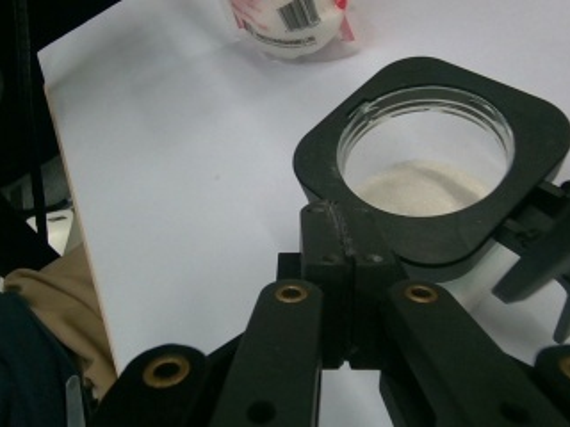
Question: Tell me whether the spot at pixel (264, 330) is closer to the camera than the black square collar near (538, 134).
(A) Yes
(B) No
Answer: A

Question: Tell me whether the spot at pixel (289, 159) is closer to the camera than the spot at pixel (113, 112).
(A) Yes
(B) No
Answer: A

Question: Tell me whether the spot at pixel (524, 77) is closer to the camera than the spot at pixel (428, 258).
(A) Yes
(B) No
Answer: B

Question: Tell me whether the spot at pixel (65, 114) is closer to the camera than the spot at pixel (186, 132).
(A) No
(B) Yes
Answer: A

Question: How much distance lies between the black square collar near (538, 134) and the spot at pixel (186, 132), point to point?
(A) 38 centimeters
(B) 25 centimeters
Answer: B

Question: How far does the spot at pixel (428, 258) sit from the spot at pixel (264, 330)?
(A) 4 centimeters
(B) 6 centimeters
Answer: B

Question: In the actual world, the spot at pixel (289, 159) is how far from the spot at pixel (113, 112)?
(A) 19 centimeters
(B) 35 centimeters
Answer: A

